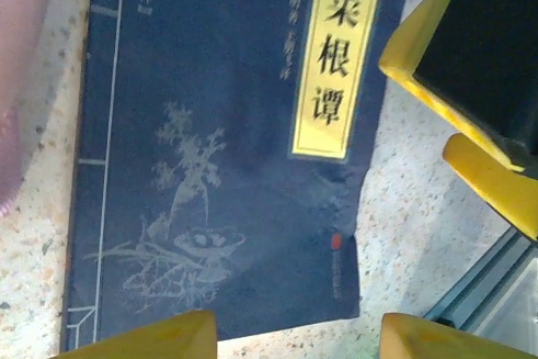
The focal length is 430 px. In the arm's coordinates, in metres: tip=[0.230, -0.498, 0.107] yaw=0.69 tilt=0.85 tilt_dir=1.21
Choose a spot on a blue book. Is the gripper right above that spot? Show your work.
Blue book: pixel (241, 31)
Going straight down, the gripper lands at: (137, 259)
Offset right in the picture ≈ 0.042 m
Offset up in the picture ≈ 0.085 m
Picture right, in the arm's axes = (cos(yaw), sin(yaw)) = (cos(0.69), sin(0.69)) = (0.771, 0.637)
Picture up, in the arm's axes = (-sin(yaw), cos(yaw)) = (-0.637, 0.771)
Move = offset right × picture right + offset up × picture up = 0.042 × (0.771, 0.637) + 0.085 × (-0.637, 0.771) = (-0.022, 0.092) m
Target = tip + move = (0.230, -0.498) + (-0.022, 0.092) = (0.208, -0.406) m
Length of the move = √((-0.022)² + 0.092²) = 0.095 m
Lined up (within 0.02 m)? 0.095 ≥ 0.02, so no
